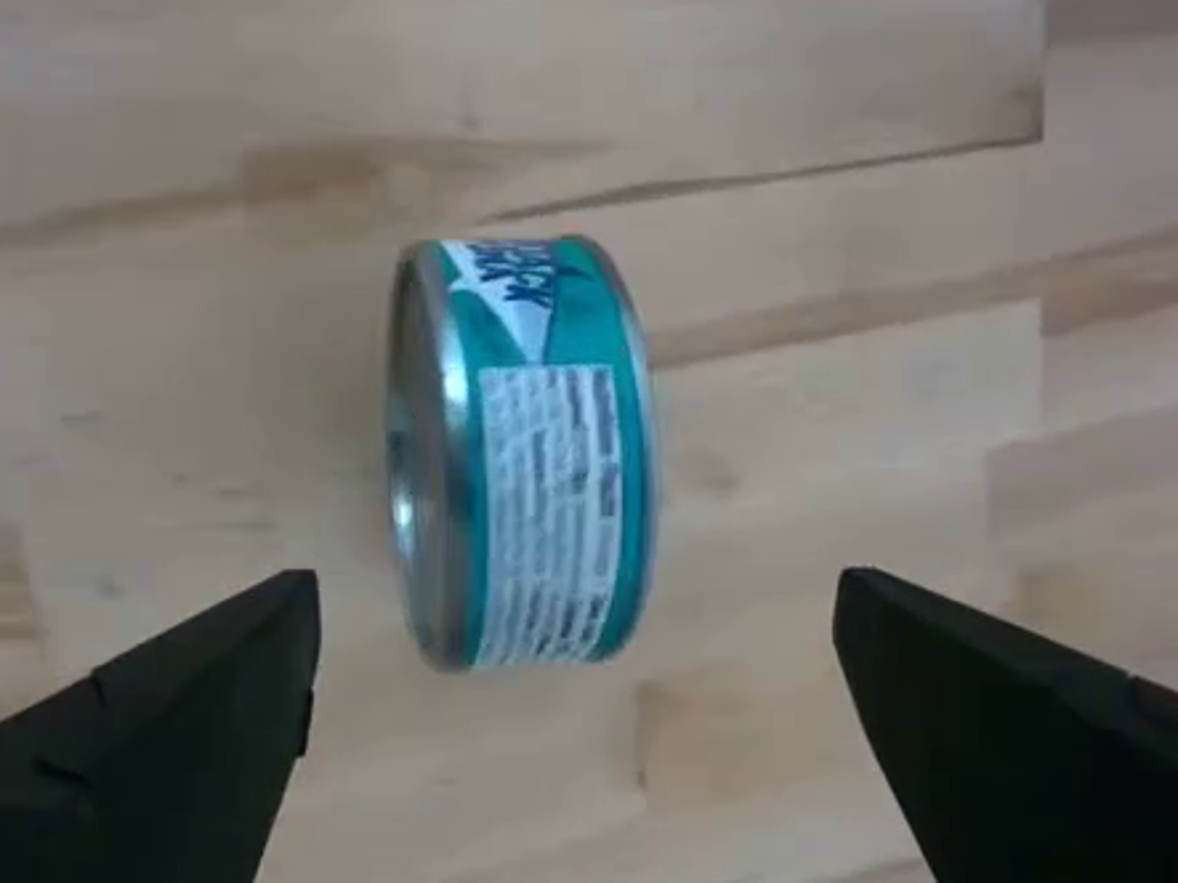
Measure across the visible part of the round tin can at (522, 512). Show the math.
Actual size ≈ 7.1 cm
Edge pixels: (517, 241), (525, 664)
Size in the image = √((525 - 517)² + (664 - 241)²) = 423 px
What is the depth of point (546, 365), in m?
0.133
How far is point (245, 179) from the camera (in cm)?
19.0
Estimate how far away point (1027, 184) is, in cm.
24.4
